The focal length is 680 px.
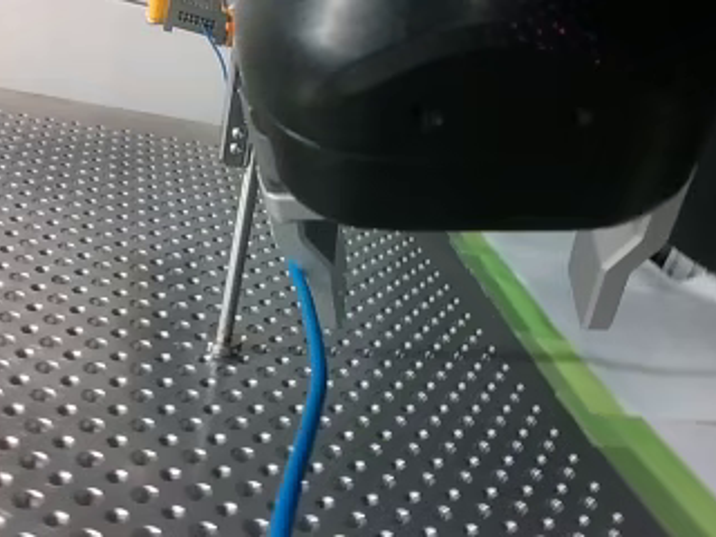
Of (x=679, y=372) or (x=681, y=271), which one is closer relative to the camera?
(x=679, y=372)

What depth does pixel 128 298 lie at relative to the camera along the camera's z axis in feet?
1.268

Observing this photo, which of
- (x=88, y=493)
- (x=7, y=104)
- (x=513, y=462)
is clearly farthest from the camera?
(x=7, y=104)

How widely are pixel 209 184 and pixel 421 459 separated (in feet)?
1.078

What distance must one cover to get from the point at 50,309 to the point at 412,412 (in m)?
0.193

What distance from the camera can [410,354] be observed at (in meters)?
0.403

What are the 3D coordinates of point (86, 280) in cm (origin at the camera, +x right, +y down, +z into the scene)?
(-15.1, 0.7, 39.4)

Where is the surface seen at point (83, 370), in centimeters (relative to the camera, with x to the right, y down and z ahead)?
(-12.7, 4.7, 32.5)

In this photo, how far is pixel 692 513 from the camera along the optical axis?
0.330m

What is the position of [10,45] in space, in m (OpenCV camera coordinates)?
(-0.503, -0.322, 1.040)

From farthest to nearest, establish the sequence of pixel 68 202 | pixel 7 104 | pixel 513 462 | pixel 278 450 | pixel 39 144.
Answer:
pixel 7 104 > pixel 39 144 > pixel 68 202 > pixel 513 462 > pixel 278 450

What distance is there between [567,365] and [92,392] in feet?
0.928

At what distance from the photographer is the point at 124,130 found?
2.058ft

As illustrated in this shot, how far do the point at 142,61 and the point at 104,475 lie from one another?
94.6cm

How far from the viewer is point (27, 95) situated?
648 millimetres

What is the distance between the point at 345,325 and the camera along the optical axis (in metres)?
0.415

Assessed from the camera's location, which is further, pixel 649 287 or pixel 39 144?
pixel 649 287

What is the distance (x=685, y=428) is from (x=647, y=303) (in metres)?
0.220

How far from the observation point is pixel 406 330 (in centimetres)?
42.8

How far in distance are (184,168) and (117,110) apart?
0.138 metres

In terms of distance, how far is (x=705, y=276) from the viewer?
0.733m

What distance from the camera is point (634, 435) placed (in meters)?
0.381

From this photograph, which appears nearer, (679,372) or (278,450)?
(278,450)
